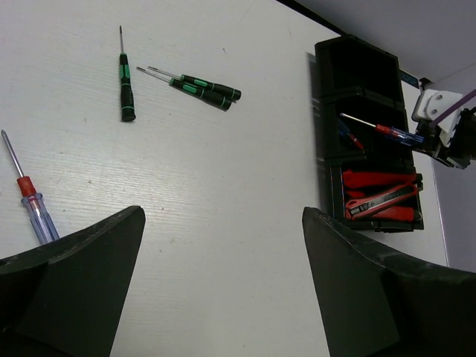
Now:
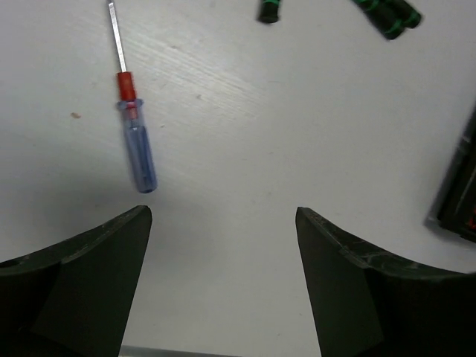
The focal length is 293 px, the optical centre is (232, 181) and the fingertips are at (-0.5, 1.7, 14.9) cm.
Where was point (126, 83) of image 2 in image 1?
[25, 184]
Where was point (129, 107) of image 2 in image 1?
[31, 200]
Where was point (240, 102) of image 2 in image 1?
[125, 177]
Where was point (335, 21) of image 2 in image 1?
[181, 108]
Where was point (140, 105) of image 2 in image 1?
[40, 197]
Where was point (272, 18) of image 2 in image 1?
[132, 117]
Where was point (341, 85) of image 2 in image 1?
[202, 147]
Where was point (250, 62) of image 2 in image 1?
[124, 149]
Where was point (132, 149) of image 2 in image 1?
[40, 233]
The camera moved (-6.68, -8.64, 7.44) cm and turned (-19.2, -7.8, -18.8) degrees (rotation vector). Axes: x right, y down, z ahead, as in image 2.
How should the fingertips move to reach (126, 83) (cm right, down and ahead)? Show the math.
In image 1: (25, 184)
Lens distortion: small
With the camera's turn undone = (25, 184) rotated by (19.2, 7.8, 18.8) degrees = (90, 25)
Parallax in y = 25 - 83 = -58 px
Pixels from centre = 25 - 181 = -156 px
Depth = (focal length × move down - pixels from centre × move ahead) / parallax = (293 × (-8.64) - (-156) × 7.44) / (-58) = (-2531.52 - (-1160.64)) / (-58) = -1370.88 / (-58) = 23.6 cm
Right of the camera = (x - centre x) × depth / focal length = (126 - 232) × 23.6 / 293 = -8.5 cm
Down from the camera = (y - centre y) × depth / focal length = (83 - 181) × 23.6 / 293 = -7.9 cm
From the fingertips = (right, down, depth) - fingertips = (-8.5, -7.9, 23.6) - (-0.5, 1.7, 14.9) = (-8.0, -9.6, 8.7) cm
If I closed now, would that point be between the fingertips? no
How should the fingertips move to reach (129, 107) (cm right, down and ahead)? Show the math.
In image 1: (31, 200)
Lens distortion: small
With the camera's turn undone = (31, 200) rotated by (19.2, 7.8, 18.8) degrees = (93, 44)
Parallax in y = 44 - 107 = -63 px
Pixels from centre = 44 - 181 = -137 px
Depth = (focal length × move down - pixels from centre × move ahead) / parallax = (293 × (-8.64) - (-137) × 7.44) / (-63) = (-2531.52 - (-1019.28)) / (-63) = -1512.24 / (-63) = 24.0 cm
Right of the camera = (x - centre x) × depth / focal length = (129 - 232) × 24.0 / 293 = -8.4 cm
Down from the camera = (y - centre y) × depth / focal length = (107 - 181) × 24.0 / 293 = -6.1 cm
From the fingertips = (right, down, depth) - fingertips = (-8.4, -6.1, 24.0) - (-0.5, 1.7, 14.9) = (-7.9, -7.8, 9.1) cm
If I closed now, would that point be between the fingertips? no
